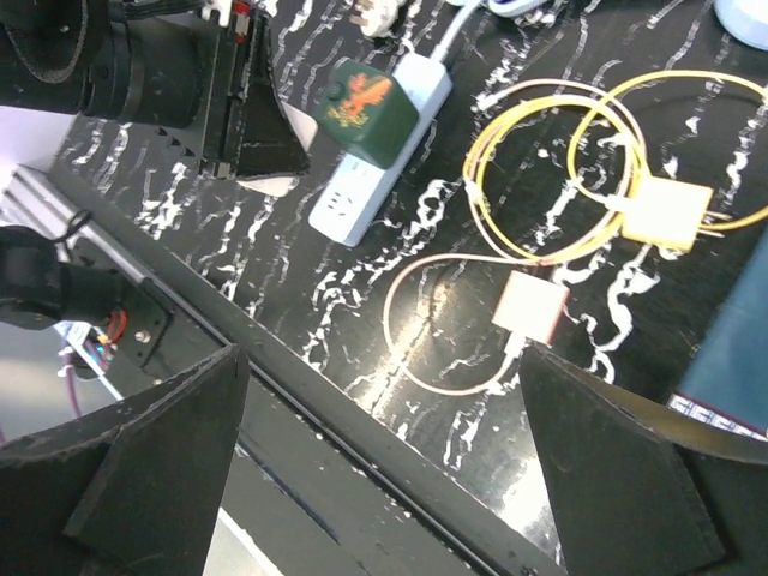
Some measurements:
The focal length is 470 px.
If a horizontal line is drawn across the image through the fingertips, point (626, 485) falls below it.
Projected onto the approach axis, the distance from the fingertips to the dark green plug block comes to 0.241 m.
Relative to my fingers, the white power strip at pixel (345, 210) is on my left.
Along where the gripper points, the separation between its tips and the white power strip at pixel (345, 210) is 0.236 m.
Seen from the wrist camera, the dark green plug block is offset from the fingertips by 0.013 m to the left.
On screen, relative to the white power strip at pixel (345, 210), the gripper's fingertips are lower.
